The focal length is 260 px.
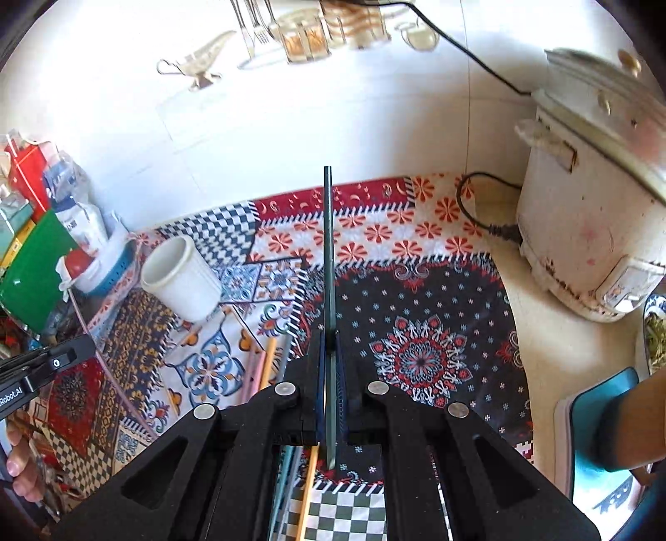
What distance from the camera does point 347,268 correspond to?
1.072 ft

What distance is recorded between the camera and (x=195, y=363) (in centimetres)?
28.6

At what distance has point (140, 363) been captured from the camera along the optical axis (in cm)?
30.1

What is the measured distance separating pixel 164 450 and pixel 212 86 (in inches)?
15.01

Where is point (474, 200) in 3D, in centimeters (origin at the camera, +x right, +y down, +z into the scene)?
(22.2, -11.1, 32.5)

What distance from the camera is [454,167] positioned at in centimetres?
32.3

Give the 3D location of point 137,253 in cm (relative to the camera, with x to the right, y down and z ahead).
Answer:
(-36.5, -4.1, 40.2)

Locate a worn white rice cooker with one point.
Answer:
(591, 233)

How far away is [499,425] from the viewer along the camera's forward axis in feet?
0.552

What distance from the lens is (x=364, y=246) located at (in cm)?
34.1

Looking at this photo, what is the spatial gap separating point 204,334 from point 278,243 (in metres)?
0.173

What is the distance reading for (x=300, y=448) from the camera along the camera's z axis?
20.3 cm

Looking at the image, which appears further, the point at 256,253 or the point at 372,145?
the point at 256,253

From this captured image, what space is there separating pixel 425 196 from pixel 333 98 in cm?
18.8

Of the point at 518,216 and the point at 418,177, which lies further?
the point at 418,177

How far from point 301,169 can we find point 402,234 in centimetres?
17.5

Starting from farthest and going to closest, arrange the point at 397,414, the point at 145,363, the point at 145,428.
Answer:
the point at 145,363 → the point at 145,428 → the point at 397,414

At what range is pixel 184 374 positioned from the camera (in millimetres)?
278
